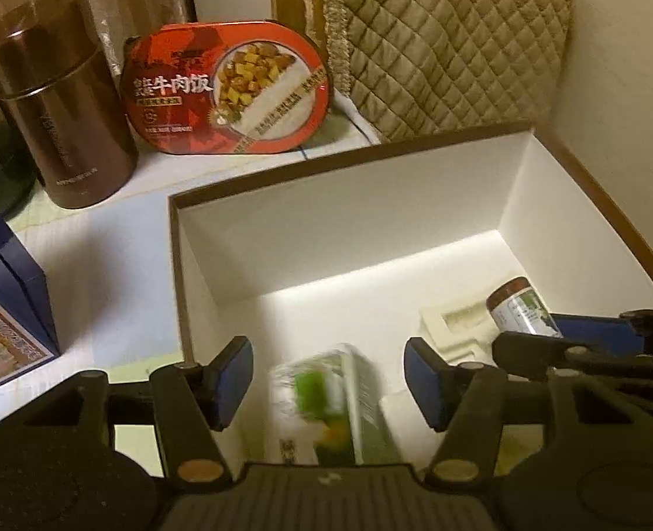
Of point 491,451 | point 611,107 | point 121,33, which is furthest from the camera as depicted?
point 121,33

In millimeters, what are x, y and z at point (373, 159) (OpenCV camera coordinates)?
(27, -61, 248)

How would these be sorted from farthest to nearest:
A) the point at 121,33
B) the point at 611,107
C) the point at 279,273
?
the point at 121,33 → the point at 611,107 → the point at 279,273

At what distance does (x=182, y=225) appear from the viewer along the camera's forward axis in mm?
236

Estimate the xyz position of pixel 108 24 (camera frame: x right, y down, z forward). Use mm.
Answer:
(-618, -667, 981)

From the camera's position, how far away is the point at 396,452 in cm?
23.2

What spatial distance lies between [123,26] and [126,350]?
1140mm

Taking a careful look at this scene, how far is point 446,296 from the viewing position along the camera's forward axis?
318 mm

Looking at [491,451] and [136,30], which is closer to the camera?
[491,451]

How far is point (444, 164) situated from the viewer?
0.269 metres

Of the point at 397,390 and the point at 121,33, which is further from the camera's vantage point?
the point at 121,33

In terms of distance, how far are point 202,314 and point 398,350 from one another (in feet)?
0.450

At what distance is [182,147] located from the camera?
41.0cm

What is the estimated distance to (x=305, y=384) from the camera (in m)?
0.236

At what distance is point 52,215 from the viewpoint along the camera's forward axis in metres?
0.375

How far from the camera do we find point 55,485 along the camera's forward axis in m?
0.052

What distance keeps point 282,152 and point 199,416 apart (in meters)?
0.364

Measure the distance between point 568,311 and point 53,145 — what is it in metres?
0.446

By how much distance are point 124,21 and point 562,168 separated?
4.089ft

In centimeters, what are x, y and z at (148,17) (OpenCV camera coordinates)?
(-54.4, -74.4, 109.3)

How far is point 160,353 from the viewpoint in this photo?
0.296 m

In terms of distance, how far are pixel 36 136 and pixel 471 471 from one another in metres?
0.405

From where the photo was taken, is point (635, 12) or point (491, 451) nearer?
point (491, 451)
